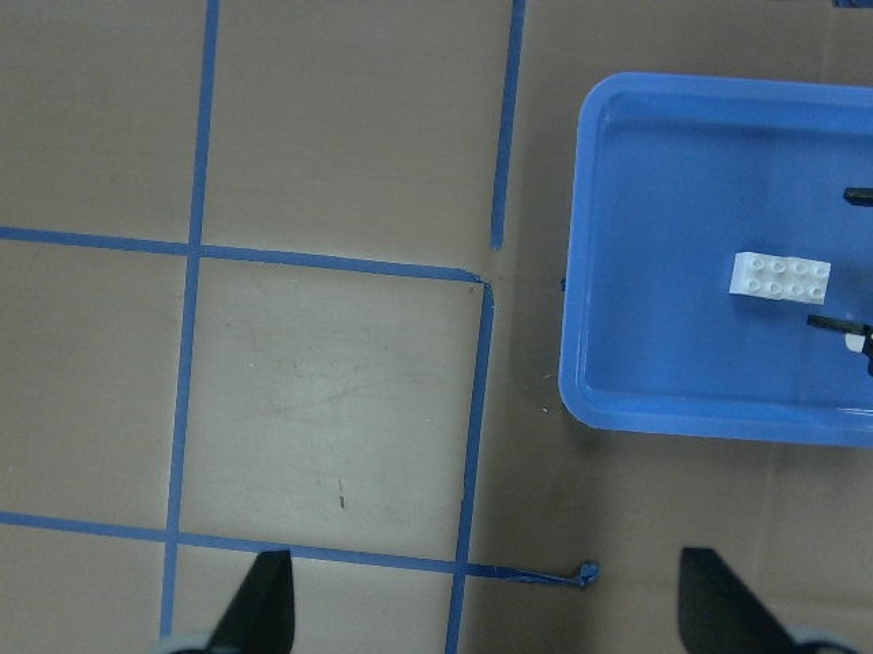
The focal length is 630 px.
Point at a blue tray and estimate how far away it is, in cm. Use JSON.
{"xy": [701, 170], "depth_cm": 49.2}
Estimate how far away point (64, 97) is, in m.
0.507
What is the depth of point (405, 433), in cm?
51.4
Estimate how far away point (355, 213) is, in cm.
50.5
